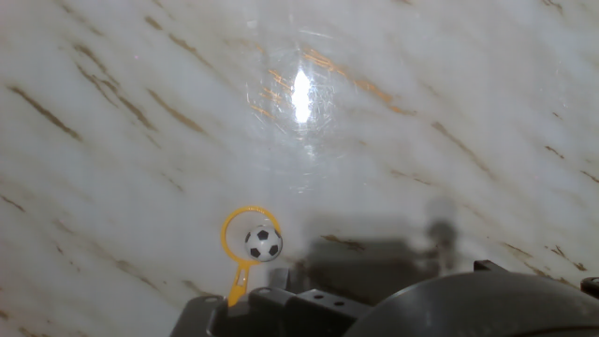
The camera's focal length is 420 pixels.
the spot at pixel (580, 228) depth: 42.7 cm
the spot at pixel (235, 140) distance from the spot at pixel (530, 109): 29.6 cm
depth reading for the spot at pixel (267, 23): 42.2 cm
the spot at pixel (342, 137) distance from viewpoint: 42.5 cm
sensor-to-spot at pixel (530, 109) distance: 42.4 cm
